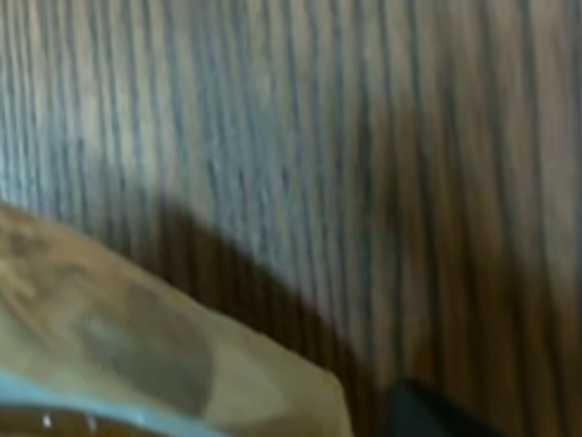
The point at x=60, y=203 is less than 70 mm from camera, true?
1) No
2) Yes
=> 1) No
Q: distance between the point at x=193, y=1 and the point at x=359, y=241?
1) 114 mm
2) 75 mm
3) 50 mm
4) 172 mm
=> 3) 50 mm
i need the depth for the point at x=193, y=1
1) 30 mm
2) 49 mm
3) 132 mm
4) 80 mm
=> 3) 132 mm
How far is the point at x=421, y=290 from the point at x=60, y=203?
1) 32 mm
2) 64 mm
3) 128 mm
4) 253 mm
=> 2) 64 mm
If I'm looking through this camera, how far away is the point at x=359, y=241?
1) 194 mm
2) 90 mm
3) 61 mm
4) 132 mm
=> 4) 132 mm
Is the point at x=443, y=27 out past 200 mm from the camera?
1) No
2) Yes
=> 1) No
How far apart, point to point, are the point at x=443, y=27 and the point at x=471, y=362?
1) 96 mm
2) 53 mm
=> 2) 53 mm
